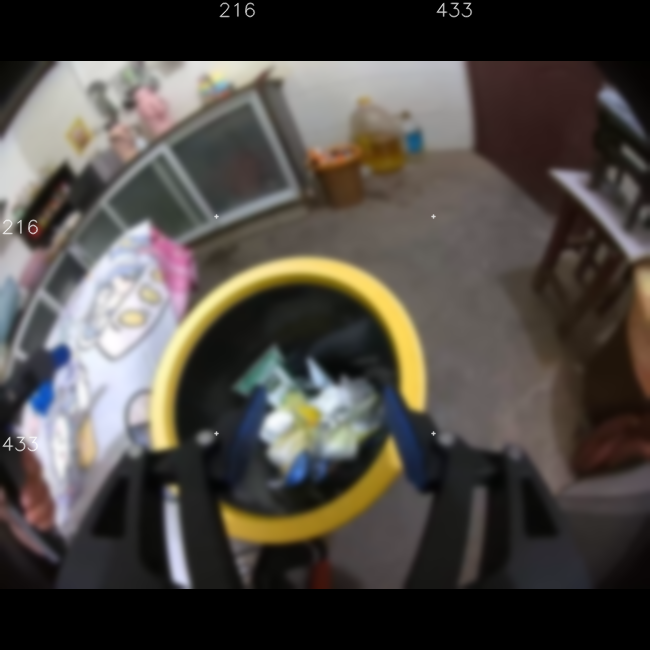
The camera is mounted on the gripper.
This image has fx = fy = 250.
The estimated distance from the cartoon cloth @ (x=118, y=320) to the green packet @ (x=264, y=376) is 0.24 m.
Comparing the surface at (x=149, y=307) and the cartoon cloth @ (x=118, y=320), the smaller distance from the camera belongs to the cartoon cloth @ (x=118, y=320).
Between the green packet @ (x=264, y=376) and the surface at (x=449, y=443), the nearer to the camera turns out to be the surface at (x=449, y=443).
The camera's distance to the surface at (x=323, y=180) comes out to 1.02 m.
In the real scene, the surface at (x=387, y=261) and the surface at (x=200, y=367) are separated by 0.77 m, point to point.
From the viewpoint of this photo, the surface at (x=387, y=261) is 0.87 m away.
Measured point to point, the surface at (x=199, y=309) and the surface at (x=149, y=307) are 0.15 m apart.
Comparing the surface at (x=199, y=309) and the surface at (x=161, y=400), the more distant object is the surface at (x=199, y=309).
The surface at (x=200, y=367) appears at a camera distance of 0.27 m.
